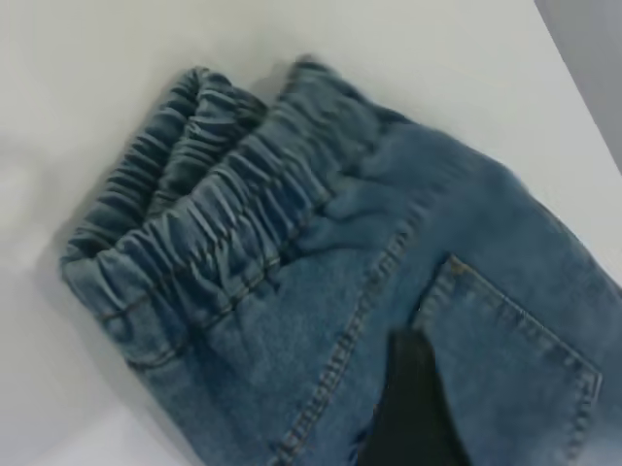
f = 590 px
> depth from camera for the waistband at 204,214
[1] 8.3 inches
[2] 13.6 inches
1
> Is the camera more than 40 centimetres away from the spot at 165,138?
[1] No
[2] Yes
1
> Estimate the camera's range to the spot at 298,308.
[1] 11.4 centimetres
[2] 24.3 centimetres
2
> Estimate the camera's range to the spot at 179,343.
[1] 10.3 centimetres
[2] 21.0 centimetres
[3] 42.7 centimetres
2
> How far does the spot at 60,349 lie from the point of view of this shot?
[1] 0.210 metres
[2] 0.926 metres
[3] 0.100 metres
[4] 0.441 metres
1
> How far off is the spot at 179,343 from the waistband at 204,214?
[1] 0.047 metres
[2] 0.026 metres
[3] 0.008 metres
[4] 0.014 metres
1
